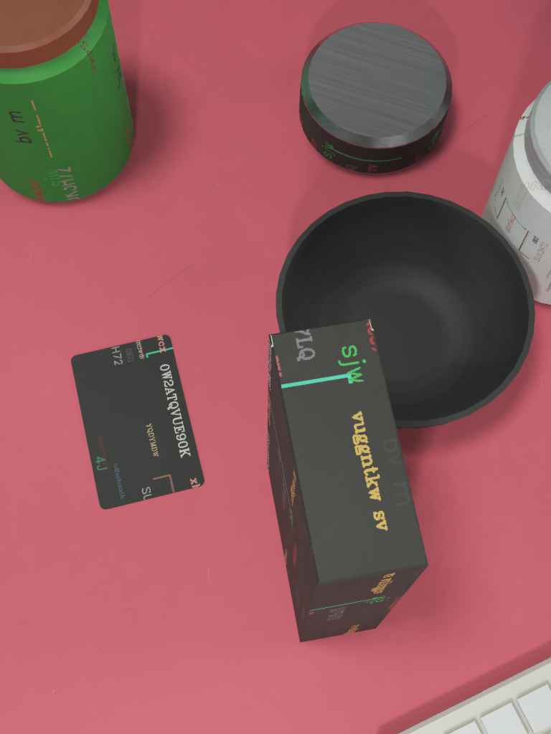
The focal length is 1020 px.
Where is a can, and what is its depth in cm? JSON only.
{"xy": [374, 97], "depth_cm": 56.2}
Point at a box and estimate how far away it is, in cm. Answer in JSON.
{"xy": [338, 480], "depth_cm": 34.4}
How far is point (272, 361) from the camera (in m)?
0.369
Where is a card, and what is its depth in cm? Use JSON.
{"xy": [136, 422], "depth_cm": 52.8}
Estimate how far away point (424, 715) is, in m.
0.478
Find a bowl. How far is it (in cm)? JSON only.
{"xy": [416, 299], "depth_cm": 55.2}
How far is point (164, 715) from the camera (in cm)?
47.7
